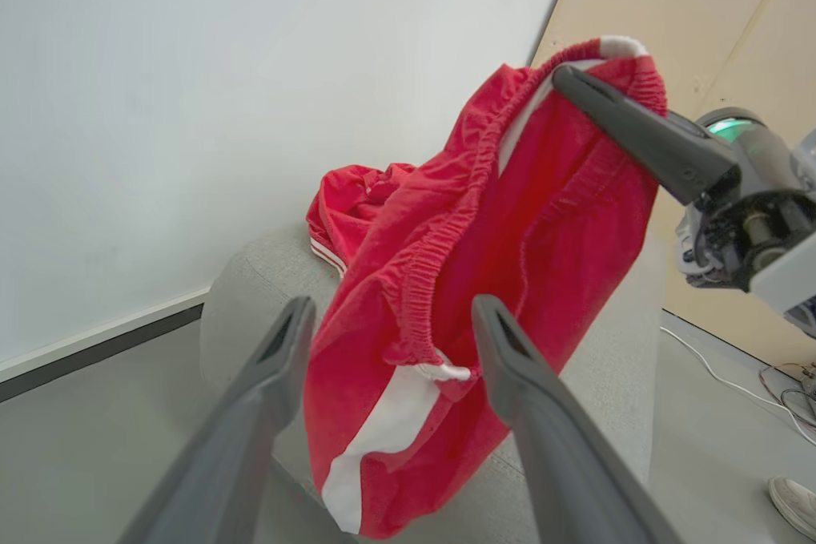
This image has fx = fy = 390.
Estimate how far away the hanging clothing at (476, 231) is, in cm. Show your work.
Physical span ~ 29.3 cm
Endpoints: (307, 436), (635, 41)
Span in the image = sqrt((635 - 307)**2 + (436 - 41)**2) = 513 px
Distance = focal length * physical span / span in the image = 390 * 29.3 / 513 = 22.3 cm
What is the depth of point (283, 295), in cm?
46.1
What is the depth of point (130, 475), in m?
0.549
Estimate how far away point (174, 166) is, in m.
0.616
